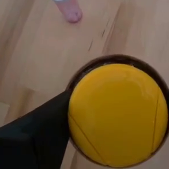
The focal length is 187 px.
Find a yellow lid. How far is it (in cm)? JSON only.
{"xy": [118, 114], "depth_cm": 8.3}
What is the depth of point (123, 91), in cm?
8.4
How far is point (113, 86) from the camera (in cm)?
8.4
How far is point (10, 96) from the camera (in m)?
0.227
